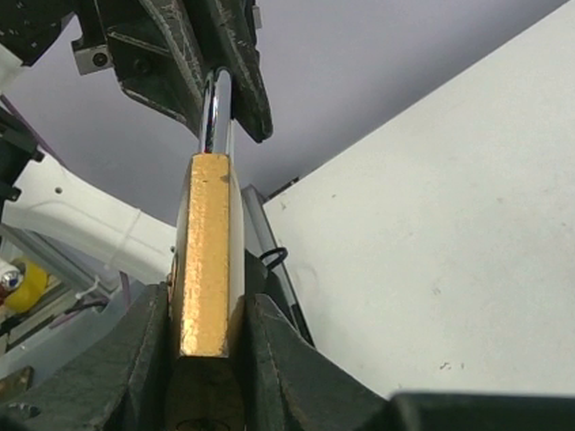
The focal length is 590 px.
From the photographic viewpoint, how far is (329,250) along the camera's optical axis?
0.723 meters

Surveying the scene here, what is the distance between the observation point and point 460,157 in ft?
2.329

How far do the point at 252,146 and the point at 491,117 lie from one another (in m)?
0.314

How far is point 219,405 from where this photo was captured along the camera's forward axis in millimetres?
110

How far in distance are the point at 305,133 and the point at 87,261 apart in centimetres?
38.7

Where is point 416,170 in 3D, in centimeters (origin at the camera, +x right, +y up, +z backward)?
(15.3, 5.4, -73.4)

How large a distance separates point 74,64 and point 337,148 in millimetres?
389

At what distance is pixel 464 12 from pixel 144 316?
79.4 cm

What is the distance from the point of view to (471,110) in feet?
2.462

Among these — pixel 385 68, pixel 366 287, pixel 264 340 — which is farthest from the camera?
pixel 385 68

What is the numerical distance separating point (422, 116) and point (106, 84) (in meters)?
0.409

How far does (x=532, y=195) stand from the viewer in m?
0.624

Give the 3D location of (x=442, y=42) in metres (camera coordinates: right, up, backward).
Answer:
(0.206, 0.232, -0.826)

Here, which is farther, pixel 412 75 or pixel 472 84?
pixel 412 75

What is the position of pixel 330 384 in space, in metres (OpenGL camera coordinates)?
(0.006, -0.024, -0.086)

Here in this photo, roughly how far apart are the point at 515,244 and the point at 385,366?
6.82 inches

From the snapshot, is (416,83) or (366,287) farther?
(416,83)

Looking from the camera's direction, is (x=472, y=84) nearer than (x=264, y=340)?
No

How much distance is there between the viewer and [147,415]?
69 millimetres

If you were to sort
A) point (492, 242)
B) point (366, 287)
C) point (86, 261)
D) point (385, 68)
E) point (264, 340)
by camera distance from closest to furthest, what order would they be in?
point (264, 340) < point (492, 242) < point (366, 287) < point (385, 68) < point (86, 261)

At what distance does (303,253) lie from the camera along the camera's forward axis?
2.444 feet

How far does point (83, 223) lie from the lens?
0.528 m

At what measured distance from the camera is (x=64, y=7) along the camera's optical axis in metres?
0.308
